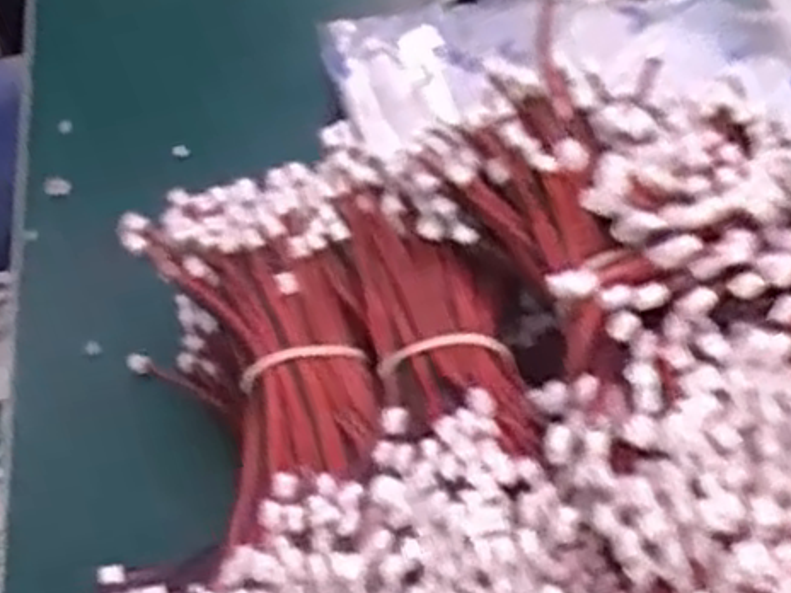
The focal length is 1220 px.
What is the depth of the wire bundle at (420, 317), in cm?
40.5
